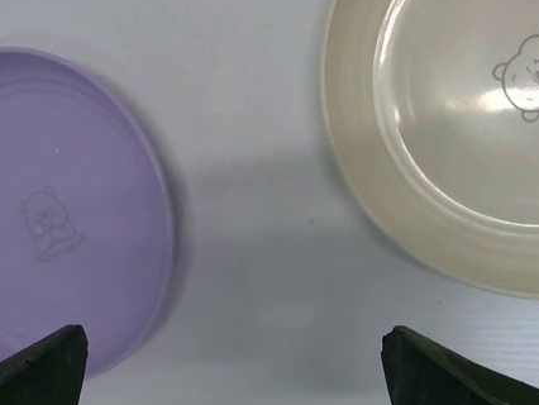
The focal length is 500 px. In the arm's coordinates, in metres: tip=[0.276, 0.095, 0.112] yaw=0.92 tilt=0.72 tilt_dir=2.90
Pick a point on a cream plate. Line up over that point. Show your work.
Cream plate: pixel (481, 79)
Spot straight below the gripper: (314, 256)
Gap right in the picture ≈ 0.075 m
Gap up in the picture ≈ 0.087 m
Picture right, in the arm's axes = (cos(yaw), sin(yaw)) = (cos(0.92), sin(0.92)) = (0.606, 0.796)
Picture up, in the arm's axes = (-sin(yaw), cos(yaw)) = (-0.796, 0.606)
Move = gap right × picture right + gap up × picture up = 0.075 × (0.606, 0.796) + 0.087 × (-0.796, 0.606) = (-0.024, 0.112) m
Target = tip + move = (0.276, 0.095) + (-0.024, 0.112) = (0.252, 0.207) m
Distance to move = √((-0.024)² + 0.112²) = 0.115 m
Lined up before moving (within 0.02 m)? 0.115 ≥ 0.02, so no
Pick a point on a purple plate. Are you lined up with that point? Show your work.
Purple plate: pixel (34, 218)
Spot straight below the gripper: (314, 256)
Gap right in the picture ≈ -0.177 m
Gap up in the picture ≈ 0.016 m
Picture right, in the arm's axes = (cos(yaw), sin(yaw)) = (cos(0.92), sin(0.92)) = (0.606, 0.796)
Picture up, in the arm's axes = (-sin(yaw), cos(yaw)) = (-0.796, 0.606)
Move = gap right × picture right + gap up × picture up = -0.177 × (0.606, 0.796) + 0.016 × (-0.796, 0.606) = (-0.120, -0.131) m
Target = tip + move = (0.276, 0.095) + (-0.120, -0.131) = (0.156, -0.036) m
Distance to move = √((-0.120)² + (-0.131)²) = 0.178 m
Lined up (within 0.02 m)? 0.178 ≥ 0.02, so no
